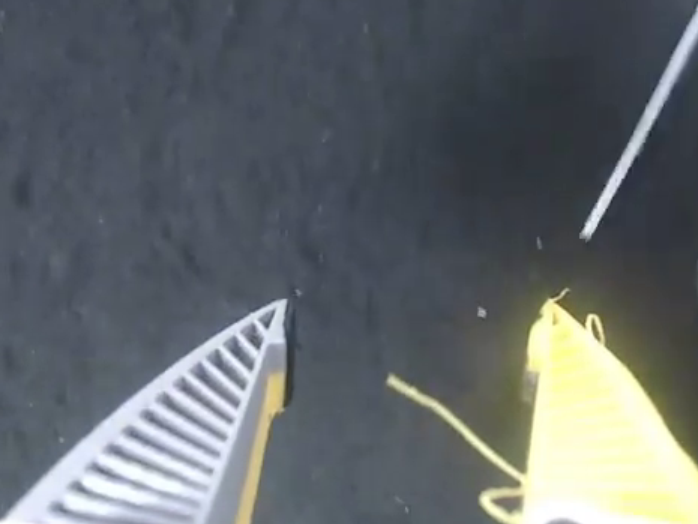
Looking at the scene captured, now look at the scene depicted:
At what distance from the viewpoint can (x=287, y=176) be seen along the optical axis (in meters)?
0.24

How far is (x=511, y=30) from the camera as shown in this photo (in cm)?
22.7

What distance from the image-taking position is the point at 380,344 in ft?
0.74

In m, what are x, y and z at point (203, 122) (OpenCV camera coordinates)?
(-0.053, -0.051, 0.248)

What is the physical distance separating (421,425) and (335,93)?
11.7cm

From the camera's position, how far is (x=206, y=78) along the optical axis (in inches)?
9.83

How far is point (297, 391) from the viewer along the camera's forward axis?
0.23 meters

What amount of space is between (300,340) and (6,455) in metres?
0.12

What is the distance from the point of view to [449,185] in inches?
8.87

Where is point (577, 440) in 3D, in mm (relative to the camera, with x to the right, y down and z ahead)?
(32, 25, 95)

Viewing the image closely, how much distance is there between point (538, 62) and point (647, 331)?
0.310 ft

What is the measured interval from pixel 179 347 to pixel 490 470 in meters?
0.11

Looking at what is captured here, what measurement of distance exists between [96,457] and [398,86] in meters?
0.17

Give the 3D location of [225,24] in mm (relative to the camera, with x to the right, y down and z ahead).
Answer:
(-46, -88, 250)

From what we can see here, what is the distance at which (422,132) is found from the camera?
0.752 feet

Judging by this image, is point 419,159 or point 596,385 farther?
point 419,159

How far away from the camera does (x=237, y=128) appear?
24.4 cm

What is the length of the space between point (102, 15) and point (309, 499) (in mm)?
193

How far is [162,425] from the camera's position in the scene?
3.86 inches

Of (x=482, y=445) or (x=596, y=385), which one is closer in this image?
(x=596, y=385)
